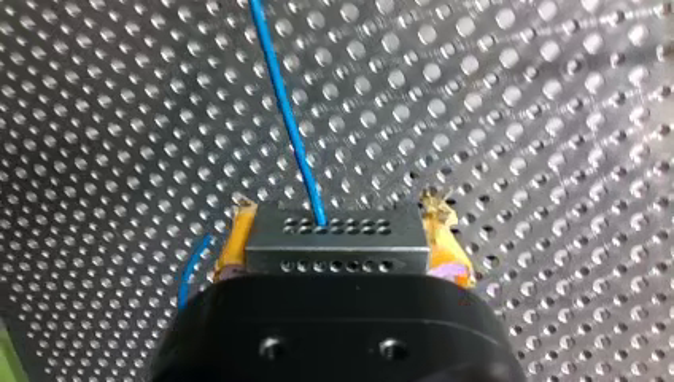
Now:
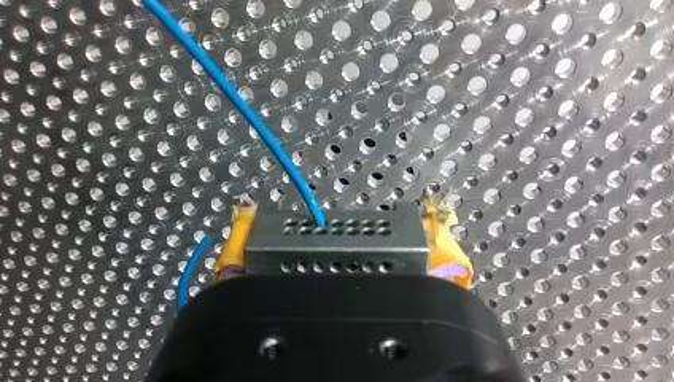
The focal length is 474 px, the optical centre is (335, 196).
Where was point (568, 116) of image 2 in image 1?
out of view
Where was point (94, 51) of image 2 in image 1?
[283, 159]
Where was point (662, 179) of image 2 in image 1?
out of view
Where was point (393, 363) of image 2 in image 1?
on the gripper
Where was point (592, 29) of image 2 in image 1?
out of view
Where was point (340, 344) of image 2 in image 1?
on the gripper
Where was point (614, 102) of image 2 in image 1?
out of view
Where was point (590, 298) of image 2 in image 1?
out of view
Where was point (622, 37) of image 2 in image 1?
out of view
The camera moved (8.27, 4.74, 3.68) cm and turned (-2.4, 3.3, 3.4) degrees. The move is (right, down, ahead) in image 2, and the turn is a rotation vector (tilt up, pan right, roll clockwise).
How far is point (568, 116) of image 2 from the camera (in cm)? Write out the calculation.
Match in image 1: out of view, so can't triangulate
Depth by eye ≈ 23.5 cm
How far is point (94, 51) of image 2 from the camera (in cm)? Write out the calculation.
Match in image 1: (283, 159)
Lens distortion: small
Corrected for the turn = (283, 159) rotated by (2.4, -3.3, -3.4) degrees = (252, 143)
Shift in x = 252 − 94 = 158 px
Pixels from centre = 252 − 335 = -83 px
Depth = (focal length × move right − pixels from centre × move ahead) ÷ shift = (474 × 8.27 − (-83) × 3.68) ÷ 158 = (3919.98 − (-305.44)) ÷ 158 = 4225.42 ÷ 158 = 26.7 cm
